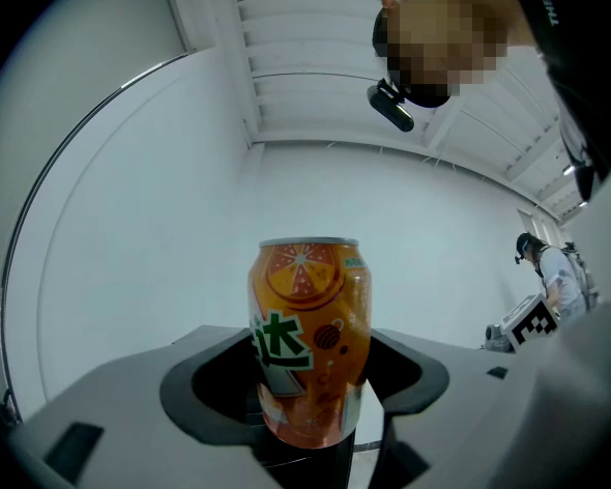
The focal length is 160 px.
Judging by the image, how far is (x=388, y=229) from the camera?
124.6 cm

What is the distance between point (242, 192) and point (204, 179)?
451 millimetres

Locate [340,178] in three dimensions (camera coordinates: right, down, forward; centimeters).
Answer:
(32.8, -62.8, 141.0)

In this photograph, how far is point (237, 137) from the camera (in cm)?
122.2

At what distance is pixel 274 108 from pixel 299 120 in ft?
0.954

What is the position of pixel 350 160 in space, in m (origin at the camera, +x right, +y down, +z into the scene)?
(0.469, -0.890, 1.499)

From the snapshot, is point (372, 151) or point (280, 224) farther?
point (372, 151)

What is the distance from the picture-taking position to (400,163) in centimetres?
151.5

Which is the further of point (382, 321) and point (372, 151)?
point (372, 151)

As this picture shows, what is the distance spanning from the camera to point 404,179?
1.435m

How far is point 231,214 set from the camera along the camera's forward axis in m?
1.220

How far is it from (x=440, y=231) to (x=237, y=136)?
212.8 centimetres

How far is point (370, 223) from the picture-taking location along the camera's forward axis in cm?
126.1

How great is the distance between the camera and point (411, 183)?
1.422m

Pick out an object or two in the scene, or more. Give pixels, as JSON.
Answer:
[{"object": "orange drink can", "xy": [308, 338]}]

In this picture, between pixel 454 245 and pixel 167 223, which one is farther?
pixel 454 245

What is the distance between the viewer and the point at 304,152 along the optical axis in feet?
5.001

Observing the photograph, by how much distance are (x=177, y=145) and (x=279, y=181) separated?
900 millimetres
